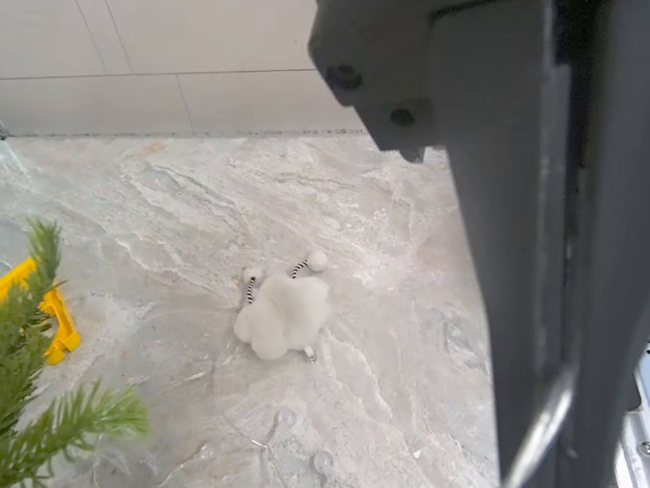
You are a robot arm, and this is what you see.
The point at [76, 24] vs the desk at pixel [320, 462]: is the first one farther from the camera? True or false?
True
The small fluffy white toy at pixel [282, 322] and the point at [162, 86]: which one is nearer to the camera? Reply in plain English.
In the depth comparison of the small fluffy white toy at pixel [282, 322] and the point at [162, 86], the closer one is the small fluffy white toy at pixel [282, 322].
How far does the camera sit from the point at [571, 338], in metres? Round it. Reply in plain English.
The point at [571, 338] has a depth from the camera of 0.08 m.
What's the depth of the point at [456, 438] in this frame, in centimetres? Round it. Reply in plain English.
Relative to the camera, the point at [456, 438] sits at a depth of 40 cm.
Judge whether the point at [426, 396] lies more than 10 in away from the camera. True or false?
True
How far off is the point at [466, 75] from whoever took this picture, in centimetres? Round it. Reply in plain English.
The point at [466, 75] appears at a camera distance of 8 cm.
